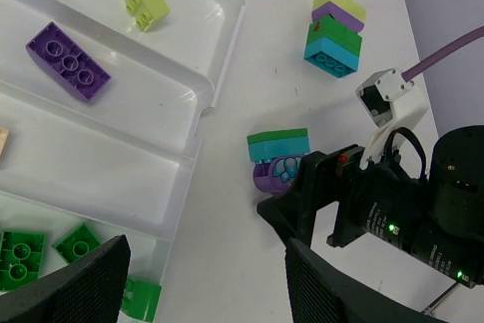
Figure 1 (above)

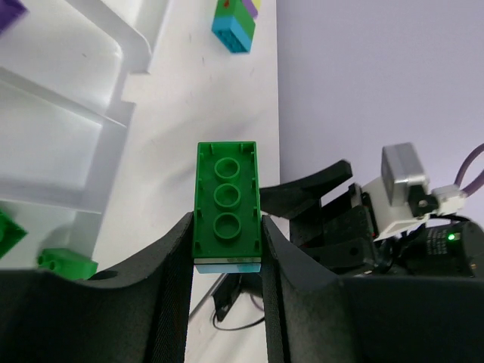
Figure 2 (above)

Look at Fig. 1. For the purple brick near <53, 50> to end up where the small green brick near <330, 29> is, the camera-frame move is 27.4 cm right, 8.0 cm up and 14.4 cm forward.
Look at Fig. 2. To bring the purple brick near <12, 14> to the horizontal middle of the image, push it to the right.
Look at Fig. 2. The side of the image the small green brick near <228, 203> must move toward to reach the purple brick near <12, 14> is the left.
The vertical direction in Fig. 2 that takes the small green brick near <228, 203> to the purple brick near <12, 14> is up.
